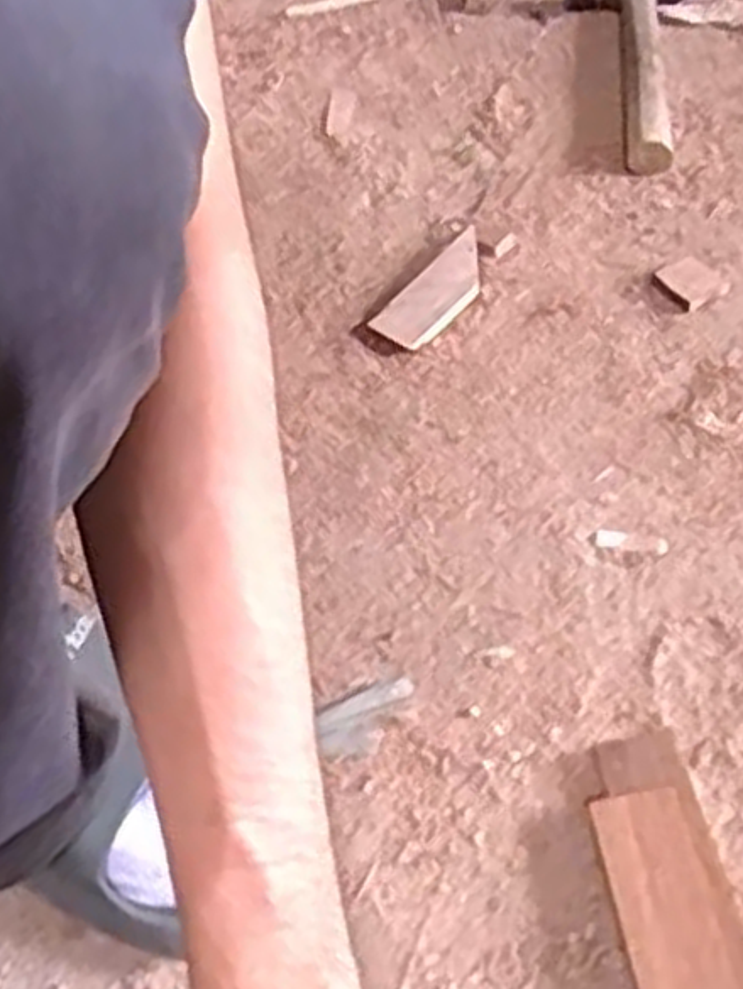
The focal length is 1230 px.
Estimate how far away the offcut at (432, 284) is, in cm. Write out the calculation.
Edge pixels: (369, 331), (475, 228)
Physical size ~ 9.1 cm
Size in pixels = sqrt((475 - 369)**2 + (331 - 228)**2) = 148 px
Depth = focal length * physical size / size in pixels = 1230 * 9.1 / 148 = 75.6 cm
